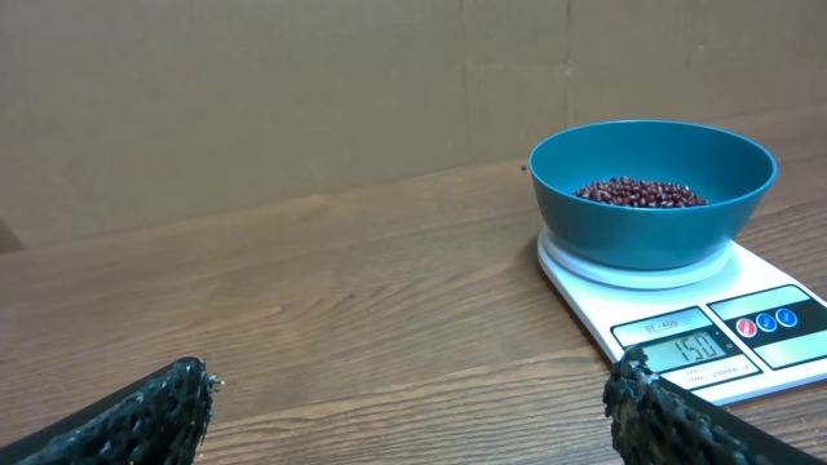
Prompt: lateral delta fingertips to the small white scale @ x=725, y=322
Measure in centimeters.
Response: Right 20.7cm.

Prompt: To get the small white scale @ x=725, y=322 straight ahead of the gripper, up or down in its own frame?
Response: Down.

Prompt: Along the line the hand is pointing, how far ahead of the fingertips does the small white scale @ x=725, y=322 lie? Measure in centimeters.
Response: Around 15.3cm.

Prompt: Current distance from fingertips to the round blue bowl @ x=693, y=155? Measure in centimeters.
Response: Around 37.2cm.

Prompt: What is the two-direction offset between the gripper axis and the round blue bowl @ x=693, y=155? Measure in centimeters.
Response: Right 24.0cm, then down 2.5cm.

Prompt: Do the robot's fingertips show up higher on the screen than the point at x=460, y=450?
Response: Yes.

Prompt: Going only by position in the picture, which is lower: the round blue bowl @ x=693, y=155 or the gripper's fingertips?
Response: The gripper's fingertips.

